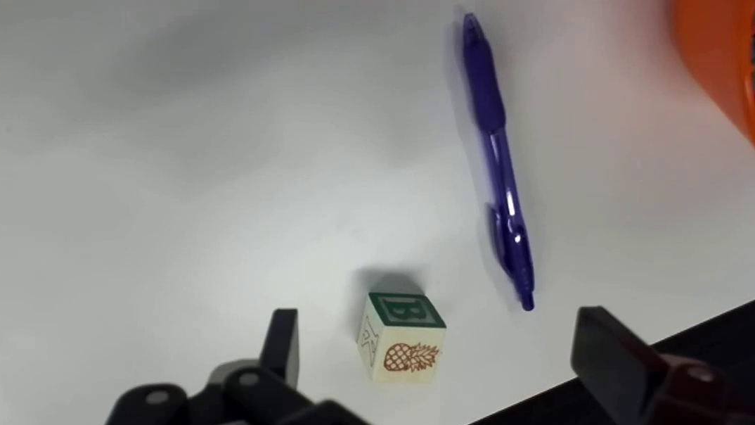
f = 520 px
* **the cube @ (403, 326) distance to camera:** 22 centimeters
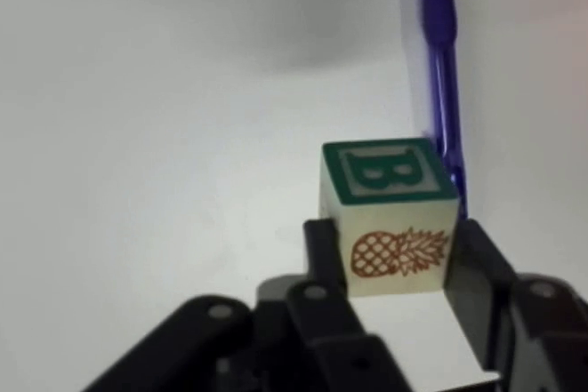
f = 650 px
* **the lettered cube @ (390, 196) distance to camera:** 16 centimeters
